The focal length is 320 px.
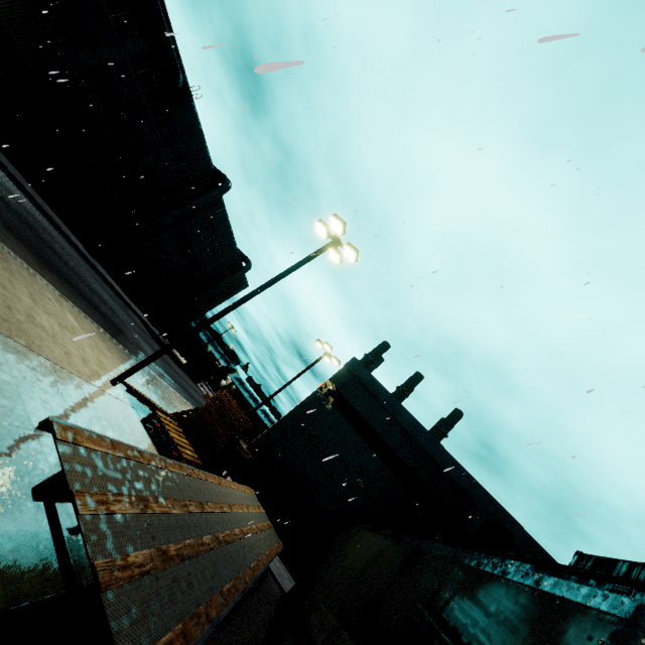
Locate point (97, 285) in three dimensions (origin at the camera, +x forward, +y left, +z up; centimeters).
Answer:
(2405, 1680, 274)

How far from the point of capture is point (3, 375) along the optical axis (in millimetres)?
5457

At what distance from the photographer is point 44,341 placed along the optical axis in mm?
7898

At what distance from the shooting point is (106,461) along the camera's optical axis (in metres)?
3.21

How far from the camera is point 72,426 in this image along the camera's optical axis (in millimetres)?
2959

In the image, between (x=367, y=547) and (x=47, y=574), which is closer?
(x=47, y=574)

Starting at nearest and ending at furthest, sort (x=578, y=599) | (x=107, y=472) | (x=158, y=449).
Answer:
1. (x=578, y=599)
2. (x=107, y=472)
3. (x=158, y=449)

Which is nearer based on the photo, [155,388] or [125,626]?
[125,626]

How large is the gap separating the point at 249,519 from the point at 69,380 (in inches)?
217

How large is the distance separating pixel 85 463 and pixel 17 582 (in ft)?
5.93

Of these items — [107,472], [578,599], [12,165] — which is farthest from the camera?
[12,165]

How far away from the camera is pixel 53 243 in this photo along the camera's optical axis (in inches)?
769

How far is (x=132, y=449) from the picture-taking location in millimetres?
3896

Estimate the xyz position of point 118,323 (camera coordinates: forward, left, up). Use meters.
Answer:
(21.47, 13.59, -0.03)

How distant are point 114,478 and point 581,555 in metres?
12.3

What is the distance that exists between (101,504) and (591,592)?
3.53m

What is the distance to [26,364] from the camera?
640 cm

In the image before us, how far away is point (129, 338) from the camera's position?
2145cm

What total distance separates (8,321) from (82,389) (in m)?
2.17

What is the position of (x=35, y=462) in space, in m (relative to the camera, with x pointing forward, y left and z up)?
(4.75, 4.22, -2.06)

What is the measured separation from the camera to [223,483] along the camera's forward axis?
7523mm

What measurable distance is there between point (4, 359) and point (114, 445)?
13.8 ft
